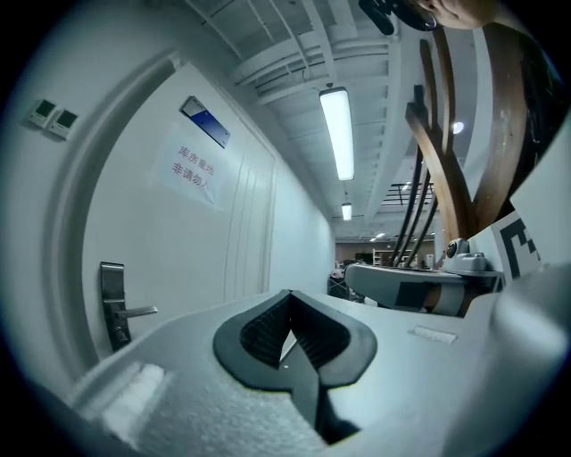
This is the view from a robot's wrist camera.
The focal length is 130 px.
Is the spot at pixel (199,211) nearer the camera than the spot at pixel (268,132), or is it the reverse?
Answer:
spot at pixel (199,211)
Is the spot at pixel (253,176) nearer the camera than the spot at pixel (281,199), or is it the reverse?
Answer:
spot at pixel (253,176)
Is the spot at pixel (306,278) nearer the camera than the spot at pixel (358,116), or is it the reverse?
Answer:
spot at pixel (358,116)
